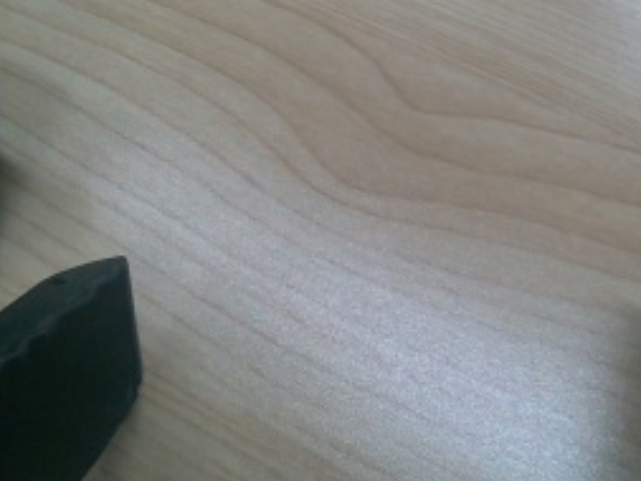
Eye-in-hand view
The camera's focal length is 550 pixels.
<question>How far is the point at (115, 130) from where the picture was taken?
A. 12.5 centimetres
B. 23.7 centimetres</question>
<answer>A.</answer>
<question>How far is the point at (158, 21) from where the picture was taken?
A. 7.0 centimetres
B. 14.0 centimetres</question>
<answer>B.</answer>
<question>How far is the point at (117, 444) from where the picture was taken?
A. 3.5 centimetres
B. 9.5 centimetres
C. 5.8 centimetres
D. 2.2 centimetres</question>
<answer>B.</answer>
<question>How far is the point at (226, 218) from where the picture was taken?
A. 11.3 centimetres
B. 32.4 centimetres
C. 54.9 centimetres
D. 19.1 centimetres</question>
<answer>A.</answer>
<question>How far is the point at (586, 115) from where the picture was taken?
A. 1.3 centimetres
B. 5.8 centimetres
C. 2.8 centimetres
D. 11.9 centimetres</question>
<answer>D.</answer>
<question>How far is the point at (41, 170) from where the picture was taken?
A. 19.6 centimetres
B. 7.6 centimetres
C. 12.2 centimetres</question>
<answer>C.</answer>
